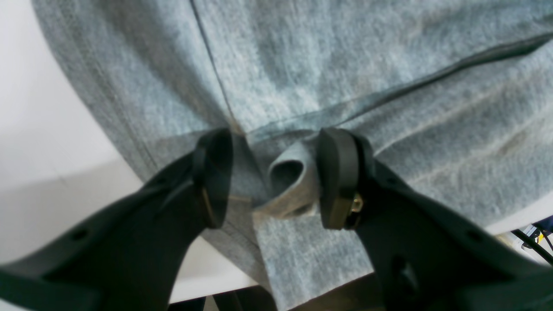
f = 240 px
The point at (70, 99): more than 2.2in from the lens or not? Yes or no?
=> Yes
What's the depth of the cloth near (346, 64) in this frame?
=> 10cm
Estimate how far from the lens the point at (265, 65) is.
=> 10cm
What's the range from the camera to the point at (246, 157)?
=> 11cm
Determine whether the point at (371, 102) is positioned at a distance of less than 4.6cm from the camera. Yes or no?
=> No
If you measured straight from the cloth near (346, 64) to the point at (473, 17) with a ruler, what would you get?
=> 7cm
